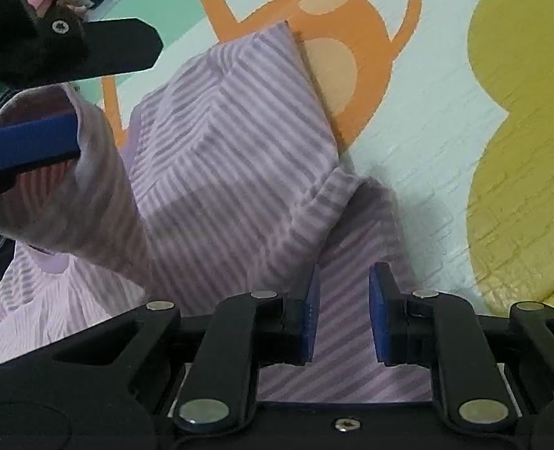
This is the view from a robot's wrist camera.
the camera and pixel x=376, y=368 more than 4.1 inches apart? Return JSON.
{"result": true}
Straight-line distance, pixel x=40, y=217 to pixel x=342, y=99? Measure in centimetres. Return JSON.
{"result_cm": 18.9}
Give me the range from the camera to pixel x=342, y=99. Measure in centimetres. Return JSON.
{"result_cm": 28.5}
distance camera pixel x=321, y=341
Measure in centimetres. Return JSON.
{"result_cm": 23.9}
